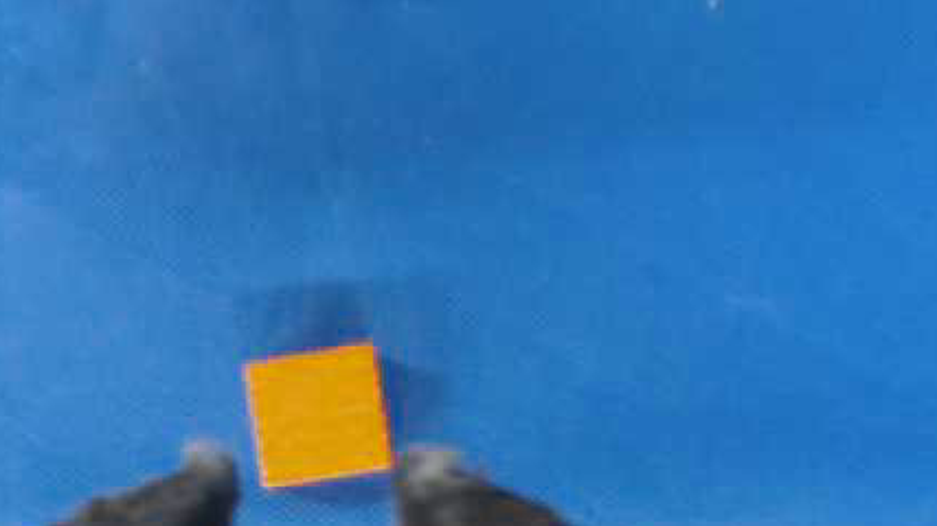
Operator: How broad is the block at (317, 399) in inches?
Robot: Around 1.0 inches, I'd say.
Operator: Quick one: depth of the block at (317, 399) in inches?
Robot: Looks like 10.9 inches.
